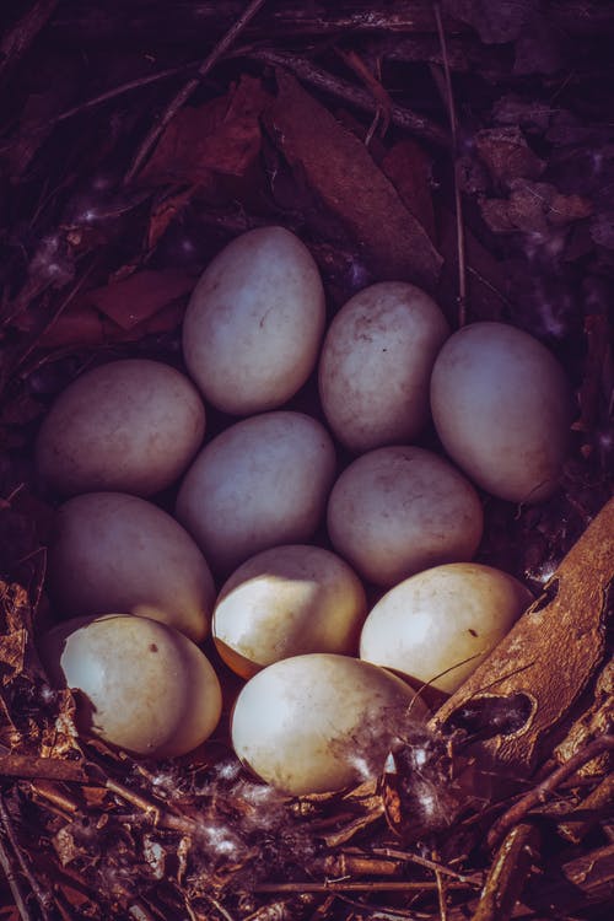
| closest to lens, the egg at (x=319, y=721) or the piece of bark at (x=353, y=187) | the egg |
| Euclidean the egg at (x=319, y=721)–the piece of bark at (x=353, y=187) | 20.8 centimeters |
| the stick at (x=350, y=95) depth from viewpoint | 43.9 centimeters |
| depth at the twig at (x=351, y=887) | 32.2 centimeters |
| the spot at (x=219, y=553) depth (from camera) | 43.6 centimeters |
